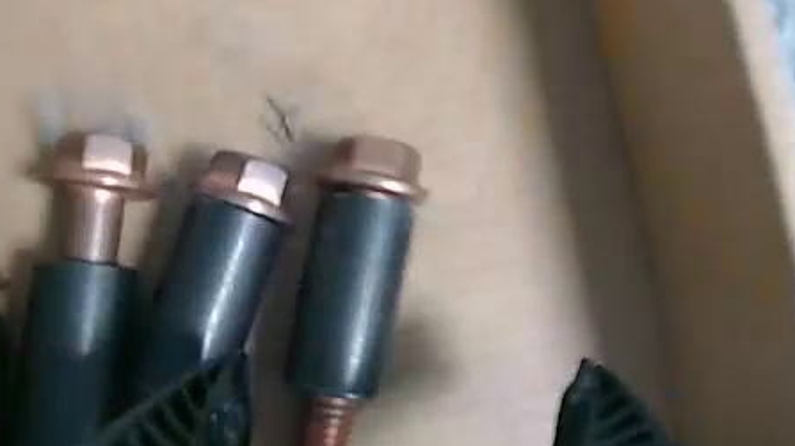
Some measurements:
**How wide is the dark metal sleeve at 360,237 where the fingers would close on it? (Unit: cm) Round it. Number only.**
2

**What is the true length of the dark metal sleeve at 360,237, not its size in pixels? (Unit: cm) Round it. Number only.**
4

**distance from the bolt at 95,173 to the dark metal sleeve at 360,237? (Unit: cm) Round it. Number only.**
5

